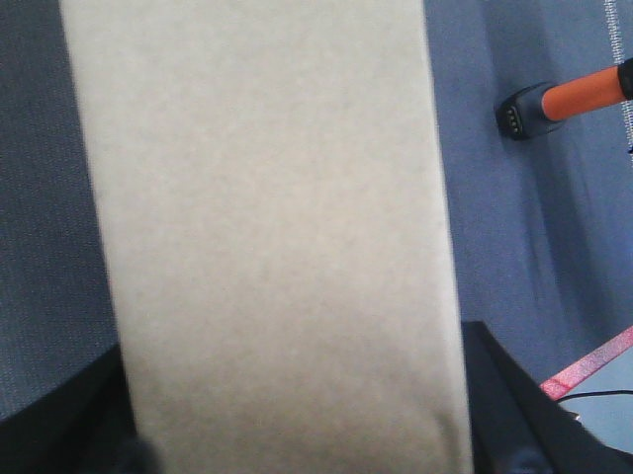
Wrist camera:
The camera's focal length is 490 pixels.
Question: What distance is pixel x=328, y=246 from the camera at?
A: 7.6 cm B: 5.3 cm
Answer: A

Question: What distance separates pixel x=463, y=395 from the camera?
A: 7.5 cm B: 11.4 cm
Answer: A

Question: In this picture, how far from the camera is pixel x=195, y=309?
A: 1.9 cm B: 4.8 cm C: 7.6 cm D: 3.0 cm
Answer: C

